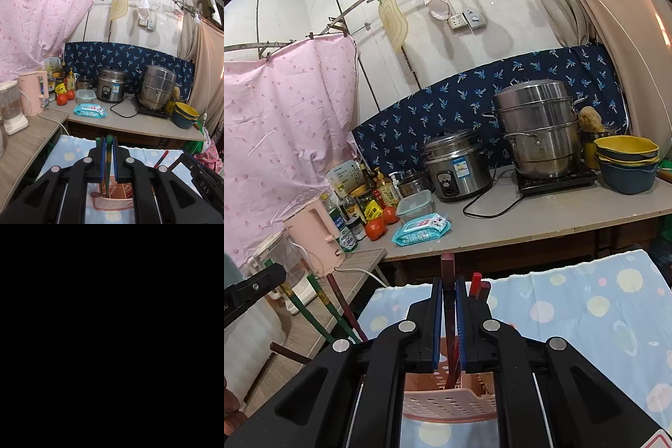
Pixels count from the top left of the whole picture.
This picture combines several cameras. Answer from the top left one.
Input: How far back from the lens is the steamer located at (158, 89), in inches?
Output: 27.2 inches.
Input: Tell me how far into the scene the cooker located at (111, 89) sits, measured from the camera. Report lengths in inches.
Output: 31.7 inches.
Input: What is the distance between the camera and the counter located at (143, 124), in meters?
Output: 0.670 meters.
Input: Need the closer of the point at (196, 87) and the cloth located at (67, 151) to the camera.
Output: The cloth located at (67, 151).
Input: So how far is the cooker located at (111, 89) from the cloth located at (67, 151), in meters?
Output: 0.562 meters.
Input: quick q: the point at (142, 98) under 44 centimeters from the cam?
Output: No.
